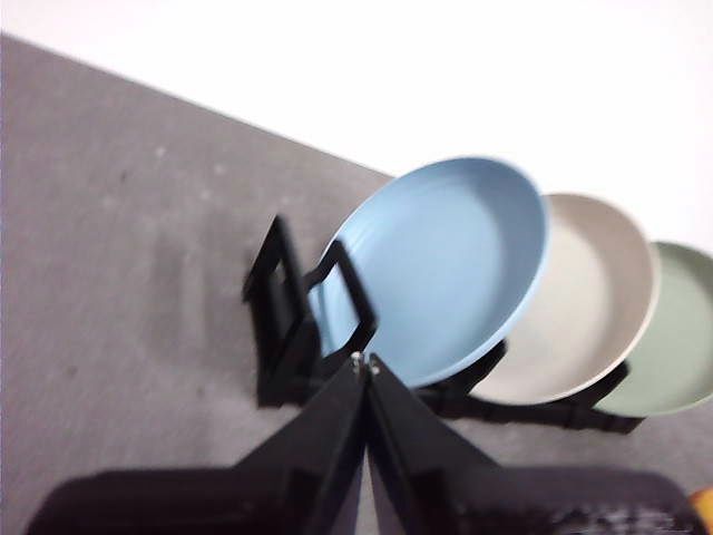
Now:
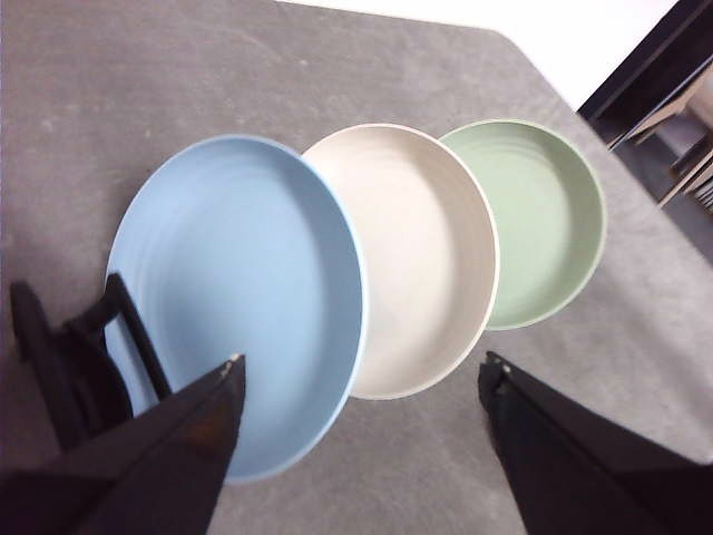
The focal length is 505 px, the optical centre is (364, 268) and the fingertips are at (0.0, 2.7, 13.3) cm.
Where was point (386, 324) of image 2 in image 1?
[536, 351]
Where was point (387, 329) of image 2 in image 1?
[537, 354]
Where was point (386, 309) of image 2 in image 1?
[539, 336]
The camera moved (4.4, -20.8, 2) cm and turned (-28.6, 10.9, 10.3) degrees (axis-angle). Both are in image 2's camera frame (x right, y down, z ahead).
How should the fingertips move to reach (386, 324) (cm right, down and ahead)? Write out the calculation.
In image 1: (536, 351)
Lens distortion: small
Without the rotation = (536, 351) rotated by (28.6, -10.9, -10.3) degrees = (428, 69)
Parallax in y = 69 − 324 = -255 px
Pixels from centre = 69 − 268 = -199 px
Depth = (focal length × move down − pixels from centre × move ahead) / parallax = (505 × (-20.8) − (-199) × 2) / (-255) = (-10504 − (-398)) / (-255) = -10106 / (-255) = 39.6 cm
Right of the camera = (x − centre x) × depth / focal length = (386 − 364) × 39.6 / 505 = 1.7 cm
Down from the camera = (y − centre y) × depth / focal length = (324 − 268) × 39.6 / 505 = 4.4 cm
Offset = (right, down, depth) − fingertips = (1.7, 4.4, 39.6) − (0.0, 2.7, 13.3) = (1.7, 1.7, 26.3) cm
Would closing now pinch that exact spot? no
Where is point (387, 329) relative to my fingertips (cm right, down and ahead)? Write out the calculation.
In image 1: (537, 354)
Lens distortion: small
Without the rotation = (537, 354) rotated by (28.6, -10.9, -10.3) degrees = (429, 72)
Parallax in y = 72 − 329 = -257 px
Pixels from centre = 72 − 268 = -196 px
Depth = (focal length × move down − pixels from centre × move ahead) / parallax = (505 × (-20.8) − (-196) × 2) / (-257) = (-10504 − (-392)) / (-257) = -10112 / (-257) = 39.3 cm
Right of the camera = (x − centre x) × depth / focal length = (387 − 364) × 39.3 / 505 = 1.8 cm
Down from the camera = (y − centre y) × depth / focal length = (329 − 268) × 39.3 / 505 = 4.7 cm
Offset = (right, down, depth) − fingertips = (1.8, 4.7, 39.3) − (0.0, 2.7, 13.3) = (1.8, 2.0, 26.0) cm
Would closing now pinch that exact spot? no
